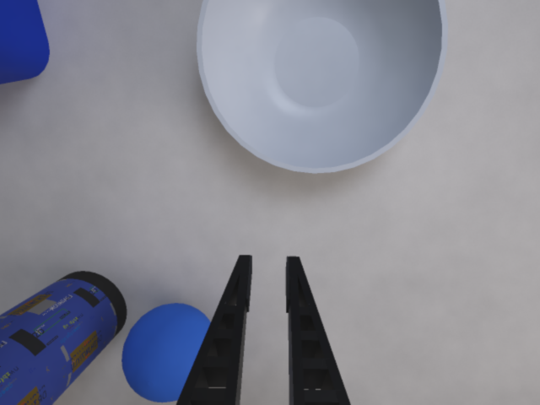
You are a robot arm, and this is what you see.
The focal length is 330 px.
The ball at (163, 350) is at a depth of 21.4 cm.
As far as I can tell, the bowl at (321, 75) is 21.9 cm from the camera.
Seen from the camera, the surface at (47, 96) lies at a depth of 24.8 cm.
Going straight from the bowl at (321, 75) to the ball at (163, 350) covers 21.0 cm.
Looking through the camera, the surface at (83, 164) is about 25.6 cm away.
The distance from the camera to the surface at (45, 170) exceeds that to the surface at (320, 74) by 4.2 cm.
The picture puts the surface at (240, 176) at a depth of 24.4 cm.
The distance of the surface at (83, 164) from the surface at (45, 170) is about 3.2 cm.
